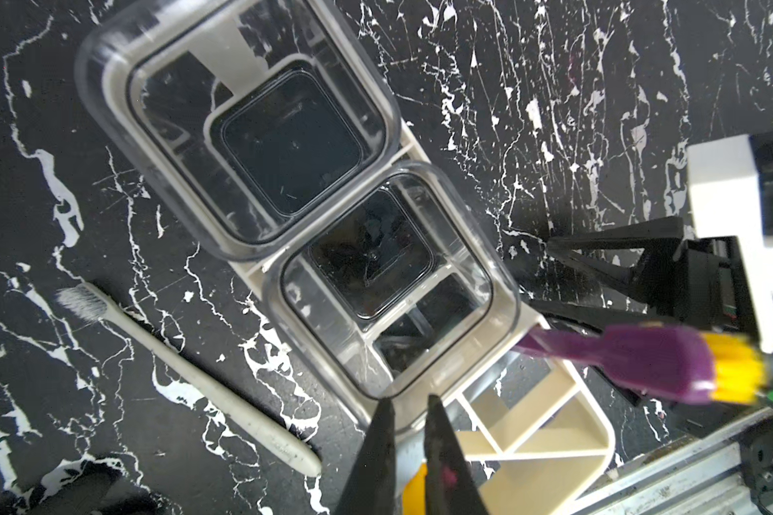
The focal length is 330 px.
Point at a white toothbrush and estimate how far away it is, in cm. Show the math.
Location: (89, 304)
Edges: (68, 288), (320, 466)
Size in the image = √((320 - 68)² + (466 - 288)²) = 309 px
Real size ≈ 17.9 cm
Depth = focal length × real size / size in the image = 330 × 17.9 / 309 = 19.1 cm
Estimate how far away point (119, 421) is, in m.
0.20
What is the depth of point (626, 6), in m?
0.25
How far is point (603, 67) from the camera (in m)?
0.25
